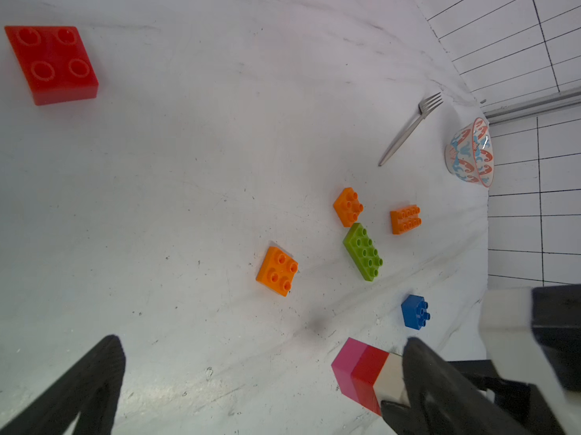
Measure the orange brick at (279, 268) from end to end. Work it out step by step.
Physical size: about 3.1 cm
Edge pixels: (271, 288), (285, 254)
Size in the image = sqrt((285 - 271)^2 + (288 - 254)^2) = 37 px
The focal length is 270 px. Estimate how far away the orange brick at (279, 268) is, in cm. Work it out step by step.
Distance = focal length * physical size / size in the image = 270 * 3.1 / 37 = 22.6 cm
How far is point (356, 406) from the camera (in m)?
0.307
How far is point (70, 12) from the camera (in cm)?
16.1
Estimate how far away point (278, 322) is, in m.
0.246
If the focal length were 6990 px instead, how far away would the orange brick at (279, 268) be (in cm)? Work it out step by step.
Distance = focal length * physical size / size in the image = 6990 * 3.1 / 37 = 585.6 cm
